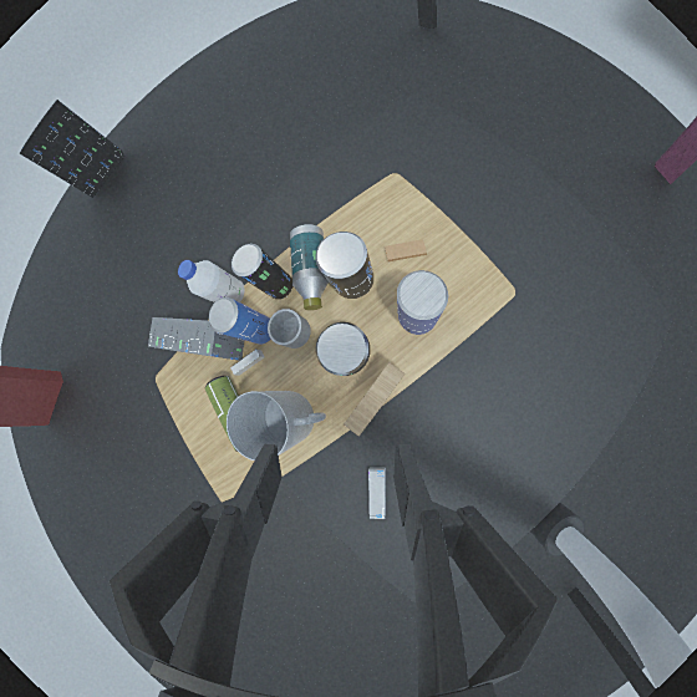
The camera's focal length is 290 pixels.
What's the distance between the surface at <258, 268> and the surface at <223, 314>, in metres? 0.08m.
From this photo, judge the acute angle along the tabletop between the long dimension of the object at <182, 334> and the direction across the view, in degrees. 7°.
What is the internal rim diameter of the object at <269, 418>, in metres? 0.09m.
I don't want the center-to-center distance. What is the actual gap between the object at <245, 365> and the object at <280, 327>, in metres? 0.04m.
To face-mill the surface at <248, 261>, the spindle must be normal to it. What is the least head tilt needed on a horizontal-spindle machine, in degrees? 89°.
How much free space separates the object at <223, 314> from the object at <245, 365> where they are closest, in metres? 0.01m.
